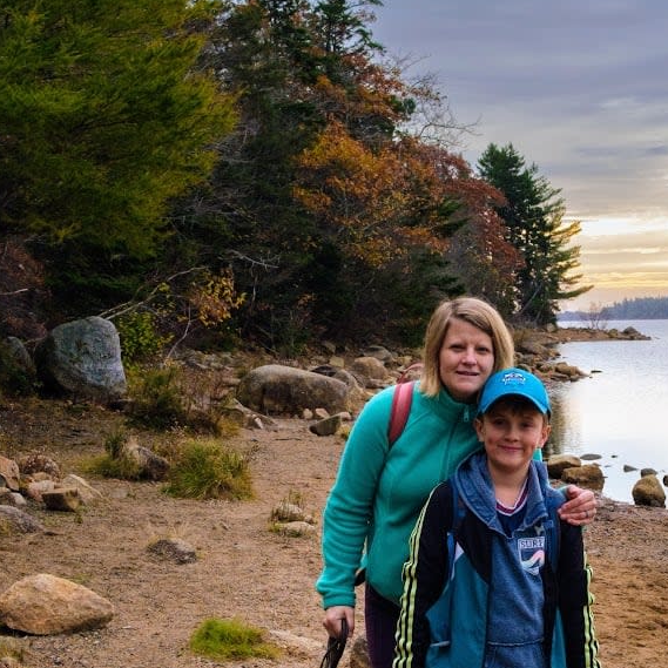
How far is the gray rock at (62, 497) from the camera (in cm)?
946.1
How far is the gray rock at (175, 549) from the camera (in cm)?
834.4
